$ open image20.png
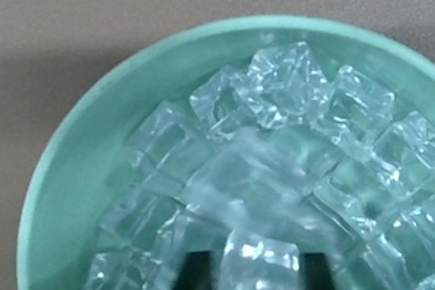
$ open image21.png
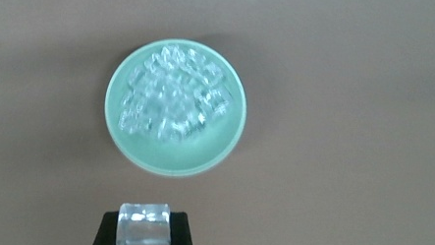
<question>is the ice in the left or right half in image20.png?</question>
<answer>right</answer>
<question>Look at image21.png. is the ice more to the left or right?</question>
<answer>left</answer>
